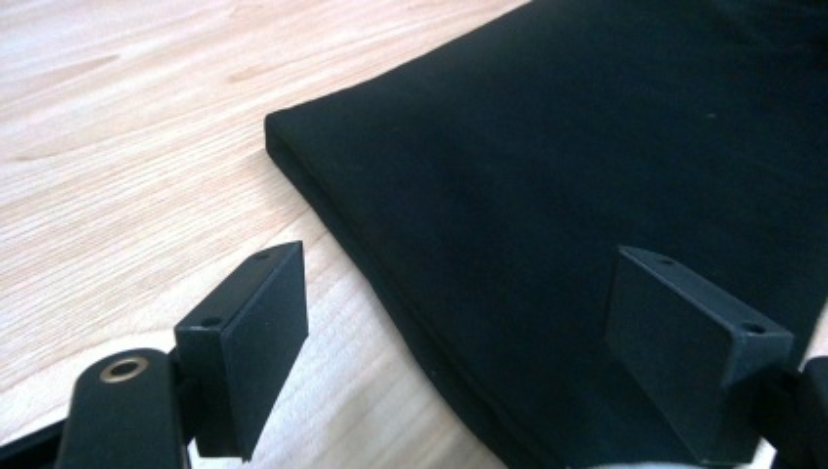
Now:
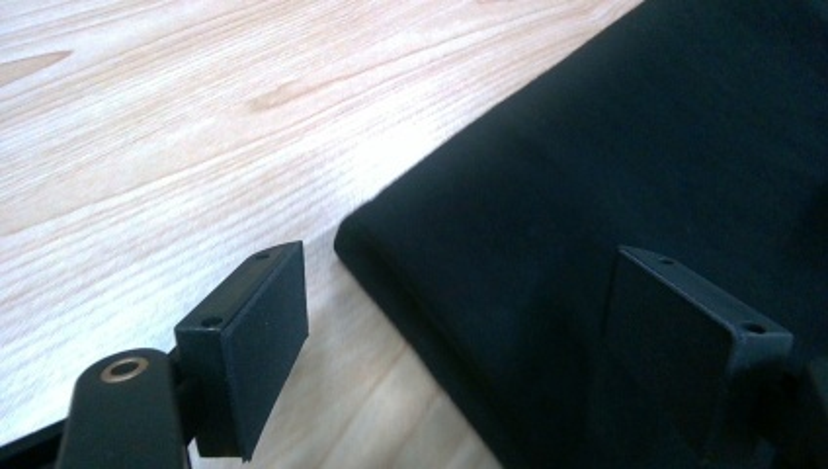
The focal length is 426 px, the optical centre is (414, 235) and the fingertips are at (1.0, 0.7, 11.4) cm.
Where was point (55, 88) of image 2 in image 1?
[107, 75]
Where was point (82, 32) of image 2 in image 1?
[128, 44]
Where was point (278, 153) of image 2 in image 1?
[242, 104]
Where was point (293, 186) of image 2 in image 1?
[249, 122]
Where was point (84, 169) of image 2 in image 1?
[118, 116]
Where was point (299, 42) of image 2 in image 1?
[269, 41]
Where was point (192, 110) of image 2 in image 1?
[190, 83]
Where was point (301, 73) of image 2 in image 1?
[266, 59]
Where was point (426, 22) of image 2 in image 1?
[364, 24]
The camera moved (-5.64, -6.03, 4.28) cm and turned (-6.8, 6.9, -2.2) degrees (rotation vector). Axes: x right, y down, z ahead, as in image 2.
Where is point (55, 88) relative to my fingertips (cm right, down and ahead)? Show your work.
Same point in image 1: (107, 75)
Lens distortion: small
Without the rotation = (107, 75) rotated by (6.8, -6.9, 2.2) degrees = (7, -22)
Parallax in y = -22 - 88 = -110 px
Pixels from centre = -22 - 235 = -257 px
Depth = (focal length × move down - pixels from centre × move ahead) / parallax = (426 × (-6.03) - (-257) × 4.28) / (-110) = (-2568.78 - (-1099.96)) / (-110) = -1468.82 / (-110) = 13.4 cm
Right of the camera = (x - centre x) × depth / focal length = (55 - 414) × 13.4 / 426 = -11.3 cm
Down from the camera = (y - centre y) × depth / focal length = (88 - 235) × 13.4 / 426 = -4.6 cm
Offset = (right, down, depth) - fingertips = (-11.3, -4.6, 13.4) - (1.0, 0.7, 11.4) = (-12.3, -5.3, 2.0) cm
Would the fingertips close on that exact spot? no
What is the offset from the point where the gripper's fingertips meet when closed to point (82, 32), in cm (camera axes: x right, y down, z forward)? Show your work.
Same point in image 1: (128, 44)
Lens distortion: small
Without the rotation = (128, 44) rotated by (6.8, -6.9, 2.2) degrees = (32, -58)
Parallax in y = -58 - 32 = -90 px
Pixels from centre = -58 - 235 = -293 px
Depth = (focal length × move down - pixels from centre × move ahead) / parallax = (426 × (-6.03) - (-293) × 4.28) / (-90) = (-2568.78 - (-1254.04)) / (-90) = -1314.74 / (-90) = 14.6 cm
Right of the camera ≈ -11.5 cm
Down from the camera ≈ -7.1 cm
Offset = (right, down, depth) - fingertips = (-11.5, -7.1, 14.6) - (1.0, 0.7, 11.4) = (-12.5, -7.8, 3.2) cm
Would the fingertips close on that exact spot? no
